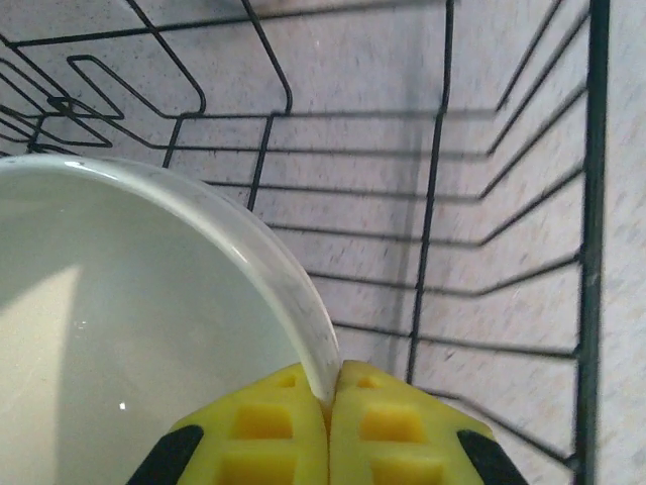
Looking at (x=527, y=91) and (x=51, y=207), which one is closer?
(x=51, y=207)

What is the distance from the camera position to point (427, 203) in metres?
0.239

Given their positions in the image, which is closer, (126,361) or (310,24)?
(126,361)

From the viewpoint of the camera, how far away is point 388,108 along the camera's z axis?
26.4cm

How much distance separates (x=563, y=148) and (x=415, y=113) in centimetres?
9.0

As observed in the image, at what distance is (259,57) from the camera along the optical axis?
311 millimetres

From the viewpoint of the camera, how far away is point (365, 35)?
0.285 m

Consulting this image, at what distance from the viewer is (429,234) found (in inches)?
9.20

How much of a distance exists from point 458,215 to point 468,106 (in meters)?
0.073

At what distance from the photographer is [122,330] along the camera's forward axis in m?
0.130

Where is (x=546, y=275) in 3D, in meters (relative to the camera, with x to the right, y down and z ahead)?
(0.120, 0.018, 0.209)

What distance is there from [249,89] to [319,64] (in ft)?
0.189

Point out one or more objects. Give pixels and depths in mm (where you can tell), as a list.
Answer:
- pale white round bowl (121,333): 130 mm
- black wire dish rack (590,202)

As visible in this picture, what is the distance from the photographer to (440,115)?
25.1 centimetres

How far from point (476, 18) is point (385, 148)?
0.109 m

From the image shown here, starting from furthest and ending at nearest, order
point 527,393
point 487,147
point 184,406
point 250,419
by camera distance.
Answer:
point 487,147, point 527,393, point 184,406, point 250,419

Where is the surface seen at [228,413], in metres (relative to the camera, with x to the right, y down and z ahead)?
(-0.016, 0.030, 0.068)

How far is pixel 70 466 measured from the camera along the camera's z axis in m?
0.127
